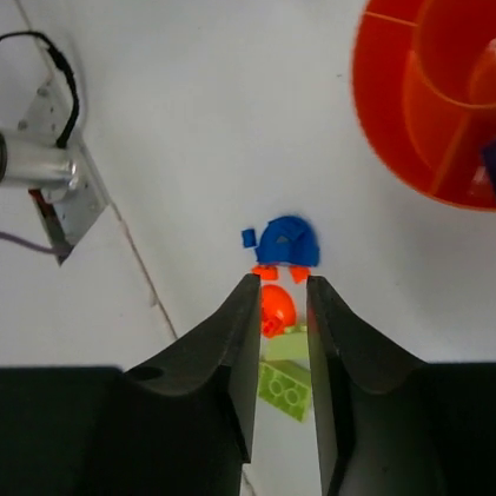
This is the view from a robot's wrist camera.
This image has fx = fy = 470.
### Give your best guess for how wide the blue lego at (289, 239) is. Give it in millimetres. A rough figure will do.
48

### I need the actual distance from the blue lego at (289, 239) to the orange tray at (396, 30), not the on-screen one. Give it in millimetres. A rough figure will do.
176

